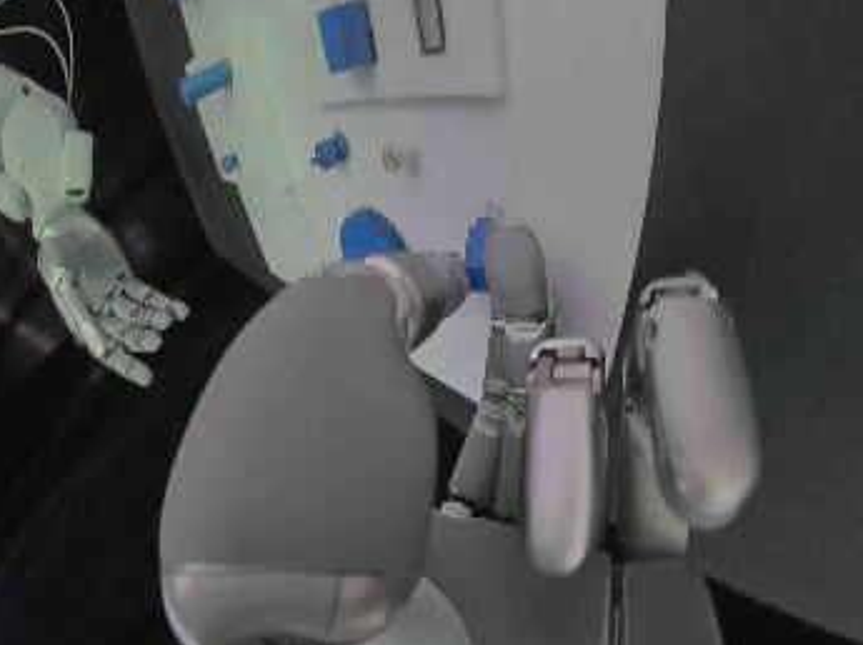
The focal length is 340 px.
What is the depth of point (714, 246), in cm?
9.3
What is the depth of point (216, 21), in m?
0.20
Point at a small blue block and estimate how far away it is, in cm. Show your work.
Location: (348, 41)
Endpoints: (341, 7), (353, 68)
Apparent span = √((353 - 341)² + (68 - 7)²) = 62 px
Real span ≈ 2.2 cm
Depth = focal length · real span / apparent span = 340 · 2.2 / 62 = 12.1 cm
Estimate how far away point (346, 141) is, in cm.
18.5
